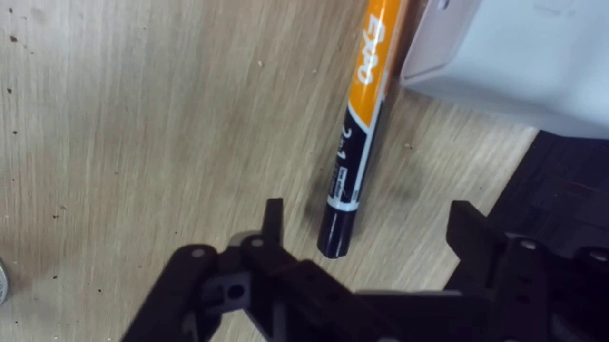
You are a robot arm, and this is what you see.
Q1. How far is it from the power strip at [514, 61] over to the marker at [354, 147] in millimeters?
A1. 68 millimeters

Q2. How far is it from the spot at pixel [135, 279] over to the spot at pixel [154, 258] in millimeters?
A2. 22 millimeters

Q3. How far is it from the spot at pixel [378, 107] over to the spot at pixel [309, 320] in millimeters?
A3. 93 millimeters

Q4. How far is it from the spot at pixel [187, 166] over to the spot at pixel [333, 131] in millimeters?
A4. 77 millimeters

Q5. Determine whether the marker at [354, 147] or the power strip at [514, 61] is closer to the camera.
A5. The power strip

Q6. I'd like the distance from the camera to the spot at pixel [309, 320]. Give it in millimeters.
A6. 85 millimeters

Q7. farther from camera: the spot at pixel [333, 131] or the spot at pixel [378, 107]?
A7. The spot at pixel [333, 131]

